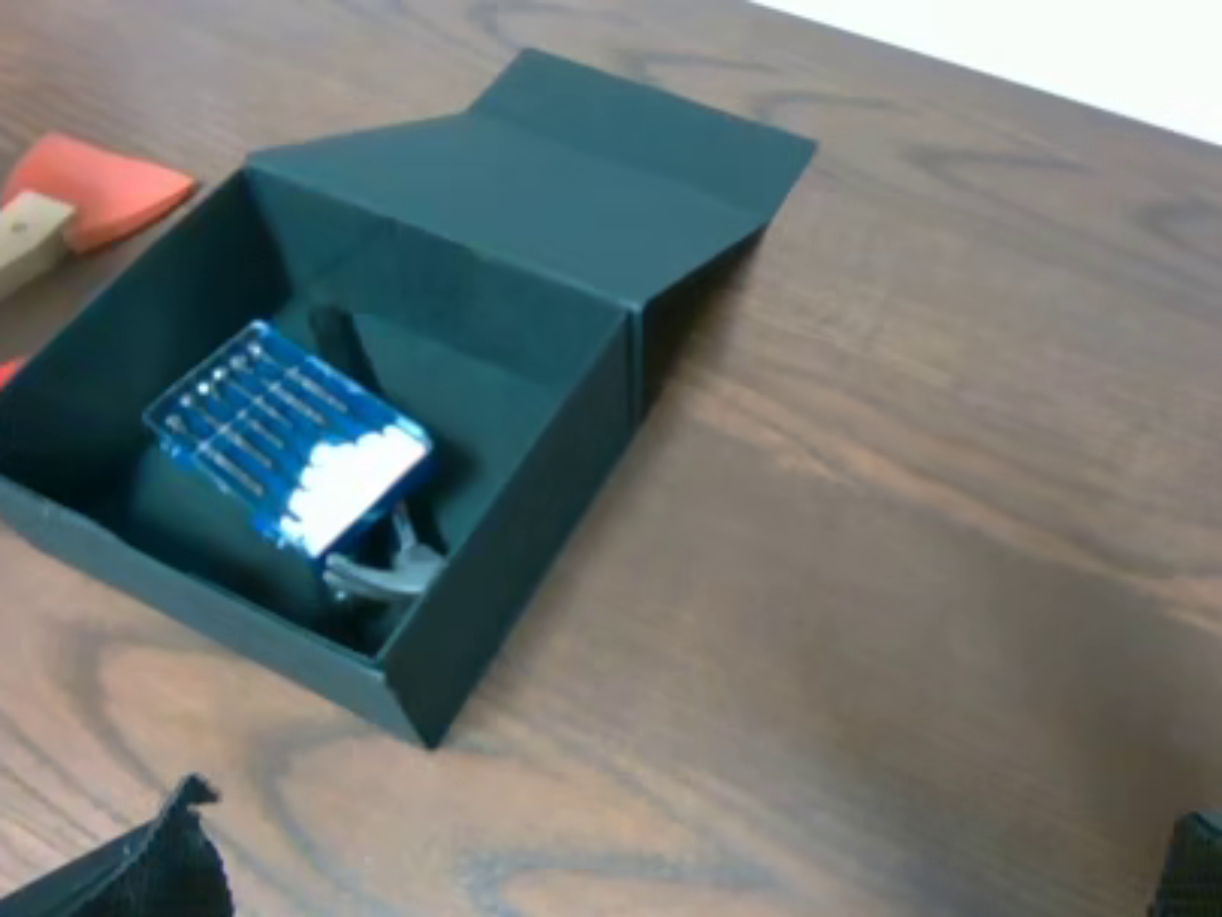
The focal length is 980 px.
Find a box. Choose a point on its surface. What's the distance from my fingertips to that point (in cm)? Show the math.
Where the fingertips would meet: at (679, 898), depth ≈ 9.5 cm
Box: at (514, 227), depth ≈ 44.1 cm
Ahead = object depth - fingertip depth = 44.1 - 9.5 = 34.6 cm
Right of the fingertips ≈ -7.5 cm
Down from the fingertips ≈ -17.5 cm
Total distance = √(ahead² + right² + down²) = √(34.6² + (-7.5)² + (-17.5)²) = 39.5 cm
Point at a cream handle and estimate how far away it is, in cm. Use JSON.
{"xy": [16, 245], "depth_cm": 49.0}
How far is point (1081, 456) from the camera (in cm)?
47.2
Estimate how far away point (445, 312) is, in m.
0.46
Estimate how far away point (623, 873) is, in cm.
36.3
